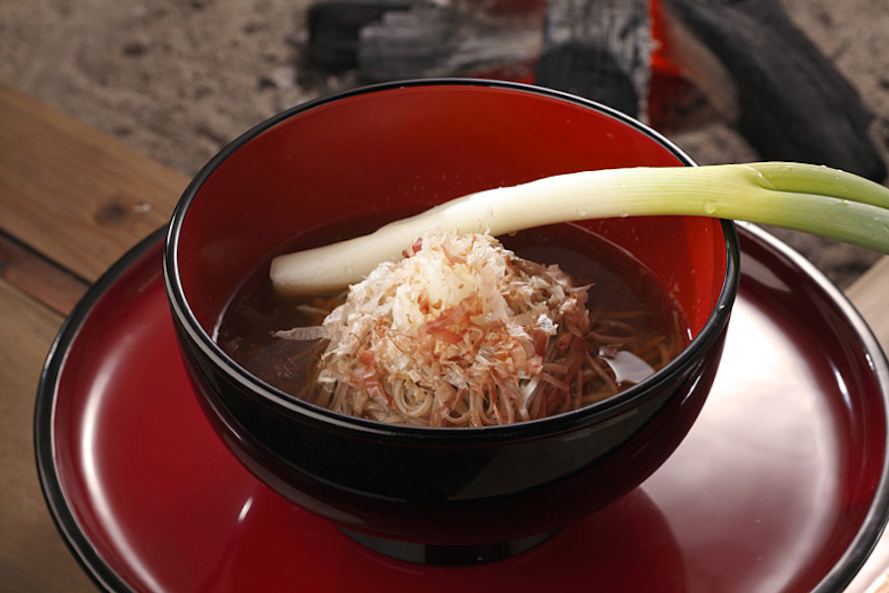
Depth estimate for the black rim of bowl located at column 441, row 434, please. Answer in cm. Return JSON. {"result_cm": 33.6}
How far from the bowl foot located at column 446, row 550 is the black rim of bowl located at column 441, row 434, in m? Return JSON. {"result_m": 0.068}
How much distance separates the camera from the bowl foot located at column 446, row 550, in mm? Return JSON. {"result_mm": 393}
